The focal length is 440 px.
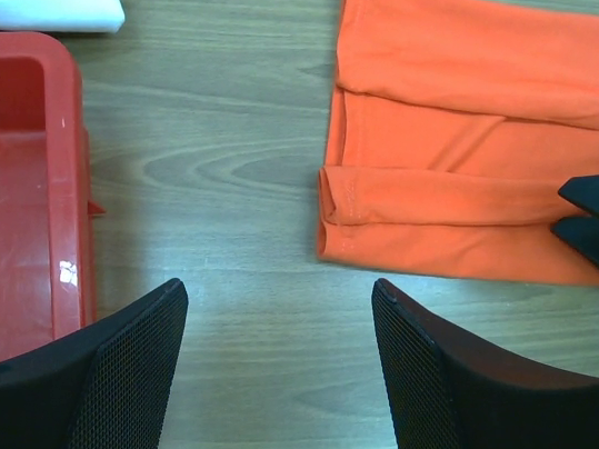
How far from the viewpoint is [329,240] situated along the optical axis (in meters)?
0.27

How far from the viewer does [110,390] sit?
0.09 meters

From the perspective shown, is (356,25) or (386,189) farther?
(356,25)

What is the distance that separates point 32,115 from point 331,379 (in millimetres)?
239

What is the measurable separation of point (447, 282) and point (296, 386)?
122 millimetres

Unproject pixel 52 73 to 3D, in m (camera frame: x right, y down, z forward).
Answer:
(-0.116, -0.071, 0.203)

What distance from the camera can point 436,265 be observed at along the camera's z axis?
285 mm

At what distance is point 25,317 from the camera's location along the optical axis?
0.25 m

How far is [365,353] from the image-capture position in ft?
0.91

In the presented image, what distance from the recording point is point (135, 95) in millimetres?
287

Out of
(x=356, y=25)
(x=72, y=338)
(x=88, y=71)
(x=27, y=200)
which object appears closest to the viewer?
(x=72, y=338)

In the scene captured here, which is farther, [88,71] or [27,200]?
[88,71]

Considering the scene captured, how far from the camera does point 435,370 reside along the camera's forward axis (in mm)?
84

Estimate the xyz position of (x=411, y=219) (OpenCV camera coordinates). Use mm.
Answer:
(73, -3, 282)

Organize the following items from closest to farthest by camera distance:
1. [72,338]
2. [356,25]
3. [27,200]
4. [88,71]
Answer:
1. [72,338]
2. [27,200]
3. [88,71]
4. [356,25]

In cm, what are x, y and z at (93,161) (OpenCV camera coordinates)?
(-13.1, -4.0, 27.5)

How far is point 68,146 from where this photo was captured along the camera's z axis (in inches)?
7.79

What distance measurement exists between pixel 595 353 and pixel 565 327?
0.03 metres

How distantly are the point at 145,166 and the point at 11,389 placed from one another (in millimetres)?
235

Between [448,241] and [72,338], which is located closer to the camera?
[72,338]

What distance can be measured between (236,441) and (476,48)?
0.32m

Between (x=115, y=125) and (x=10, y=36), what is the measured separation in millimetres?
83

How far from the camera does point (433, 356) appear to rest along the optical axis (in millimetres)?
84
